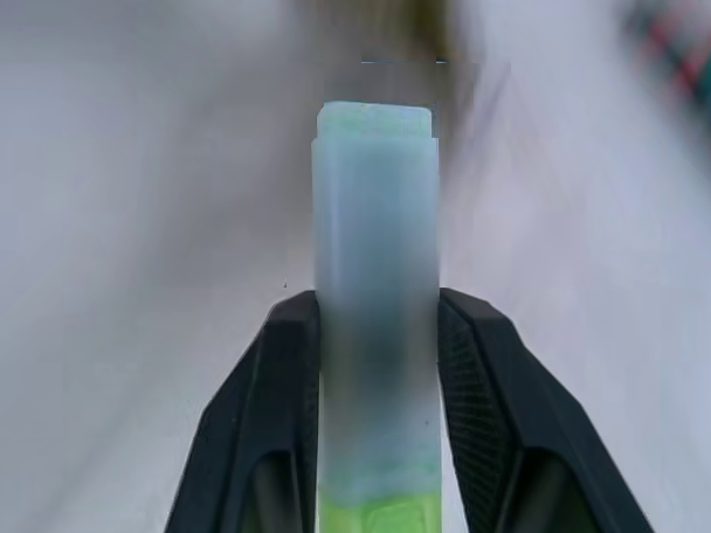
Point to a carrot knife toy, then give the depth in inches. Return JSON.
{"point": null, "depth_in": null}
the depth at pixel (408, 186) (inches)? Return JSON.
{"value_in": 3.6}
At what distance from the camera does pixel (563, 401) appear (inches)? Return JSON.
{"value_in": 2.5}
